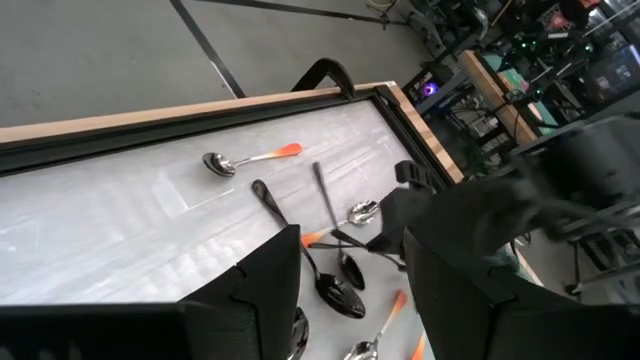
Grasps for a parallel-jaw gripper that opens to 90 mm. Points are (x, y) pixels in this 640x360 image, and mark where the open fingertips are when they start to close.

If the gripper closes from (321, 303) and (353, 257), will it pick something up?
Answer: Yes

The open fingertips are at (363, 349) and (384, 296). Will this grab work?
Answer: No

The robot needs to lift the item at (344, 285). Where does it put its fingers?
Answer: [[326, 265], [362, 326]]

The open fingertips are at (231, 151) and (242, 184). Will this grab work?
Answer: No

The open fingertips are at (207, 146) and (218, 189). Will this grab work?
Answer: Yes

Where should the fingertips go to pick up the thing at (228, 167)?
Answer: [[215, 151], [222, 184]]

